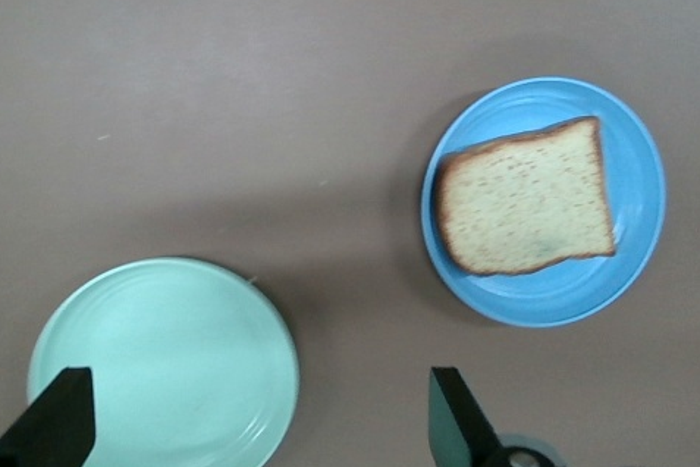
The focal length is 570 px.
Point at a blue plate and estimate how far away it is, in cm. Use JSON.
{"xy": [570, 290], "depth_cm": 46.2}
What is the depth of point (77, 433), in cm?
13.9
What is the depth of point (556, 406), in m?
0.488
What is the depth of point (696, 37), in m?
0.472
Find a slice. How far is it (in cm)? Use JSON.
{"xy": [521, 200], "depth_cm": 44.5}
